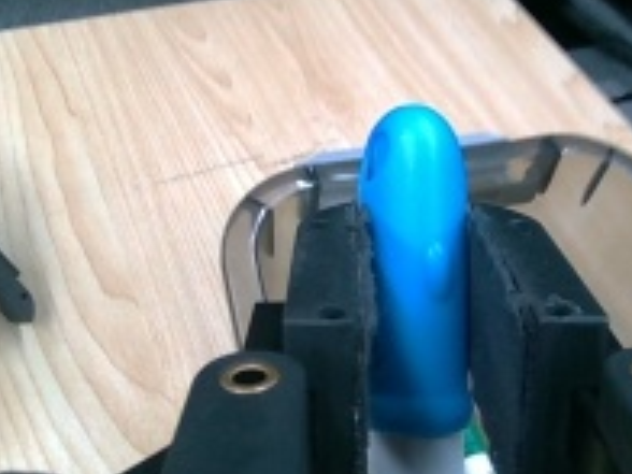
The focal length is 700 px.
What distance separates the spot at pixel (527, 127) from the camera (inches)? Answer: 17.8 inches.
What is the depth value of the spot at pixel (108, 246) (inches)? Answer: 14.3 inches.
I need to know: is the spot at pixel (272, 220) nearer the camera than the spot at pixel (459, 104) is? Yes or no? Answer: Yes.
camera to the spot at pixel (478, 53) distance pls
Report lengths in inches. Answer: 19.4 inches.
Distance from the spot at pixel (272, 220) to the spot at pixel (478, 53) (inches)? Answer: 12.7 inches.
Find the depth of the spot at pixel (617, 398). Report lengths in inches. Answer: 2.6 inches.
